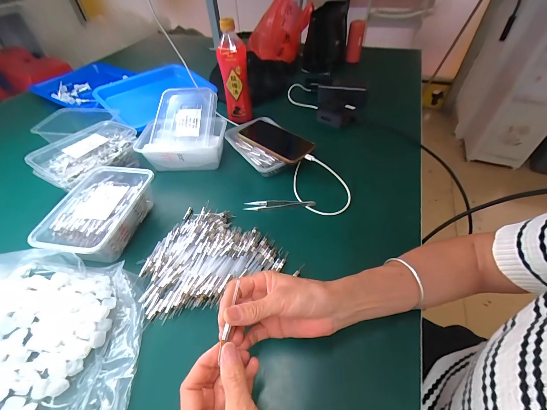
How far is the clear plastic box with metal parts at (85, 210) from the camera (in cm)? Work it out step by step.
Edges: (28, 244), (153, 173)
Actual size across the line of sight: about 23.4 cm
Size in the image = sqrt((153 - 28)^2 + (244 - 173)^2) = 144 px
Focal length: about 260 px
Distance = focal length * actual size / size in the image = 260 * 23.4 / 144 = 42.2 cm
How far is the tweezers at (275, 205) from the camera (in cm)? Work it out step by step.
Edges: (245, 206), (315, 202)
Actual size across the line of sight: about 12.3 cm
Size in the image = sqrt((315 - 245)^2 + (206 - 202)^2) = 70 px
Distance = focal length * actual size / size in the image = 260 * 12.3 / 70 = 45.7 cm
